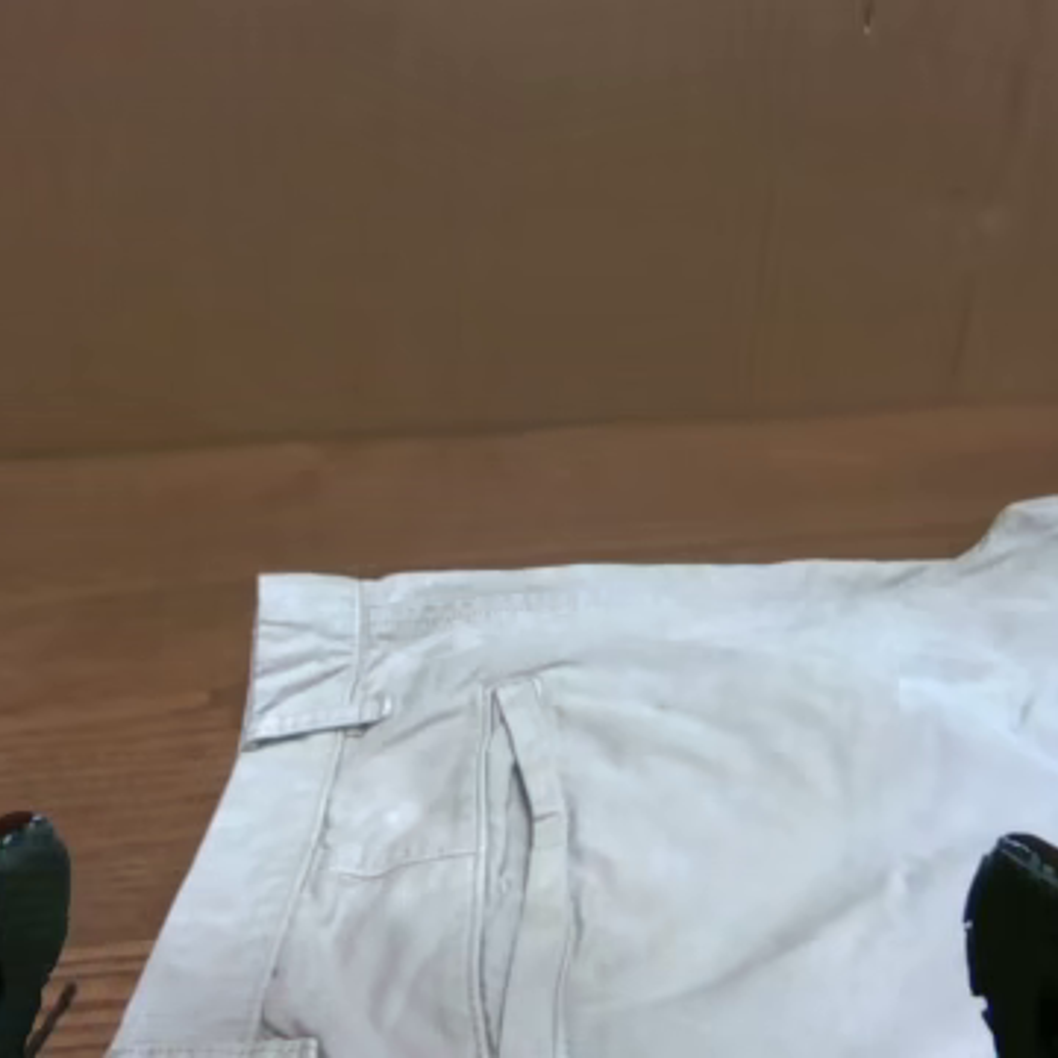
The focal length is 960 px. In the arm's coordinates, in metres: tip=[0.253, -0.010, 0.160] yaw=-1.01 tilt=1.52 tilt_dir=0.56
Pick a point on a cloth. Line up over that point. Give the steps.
Cloth: at (624, 797)
Going straight down, the gripper lands: below the image
Gap right in the image ≈ 0.031 m
Gap up in the image ≈ 0.165 m
Image right, in the arm's axes = (cos(yaw), sin(yaw)) = (cos(-1.01), sin(-1.01)) = (0.532, -0.847)
Image up, in the arm's axes = (-sin(yaw), cos(yaw)) = (0.847, 0.532)
Move = gap right * image right + gap up * image up = 0.031 * (0.532, -0.847) + 0.165 * (0.847, 0.532) = (0.156, 0.062) m
Goal = tip + move = (0.253, -0.010) + (0.156, 0.062) = (0.409, 0.052) m
Length of the move = sqrt(0.156^2 + 0.062^2) = 0.168 m
Lined up before moving (within 0.02 m)? 0.168 >= 0.02, so no
